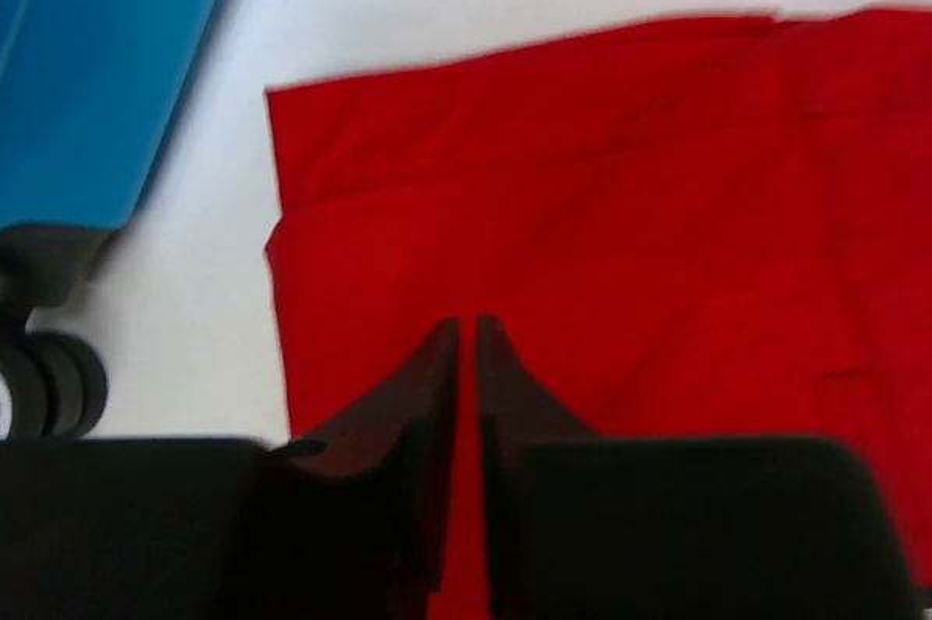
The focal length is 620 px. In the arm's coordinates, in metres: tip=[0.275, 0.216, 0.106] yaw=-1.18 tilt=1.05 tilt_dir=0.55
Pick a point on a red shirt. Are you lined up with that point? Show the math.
Red shirt: at (689, 217)
Spot straight below the gripper: (523, 334)
Gap right in the picture: about 0.056 m
Gap up in the picture: about 0.038 m
Picture right, in the arm's axes = (cos(yaw), sin(yaw)) = (cos(-1.18), sin(-1.18)) = (0.381, -0.925)
Picture up, in the arm's axes = (-sin(yaw), cos(yaw)) = (0.925, 0.381)
Move = gap right * picture right + gap up * picture up = 0.056 * (0.381, -0.925) + 0.038 * (0.925, 0.381) = (0.056, -0.037) m
New position = tip + move = (0.275, 0.216) + (0.056, -0.037) = (0.331, 0.179) m
Distance to move = sqrt(0.056^2 + (-0.037)^2) = 0.067 m
Lined up (within 0.02 m)? 0.067 >= 0.02, so no
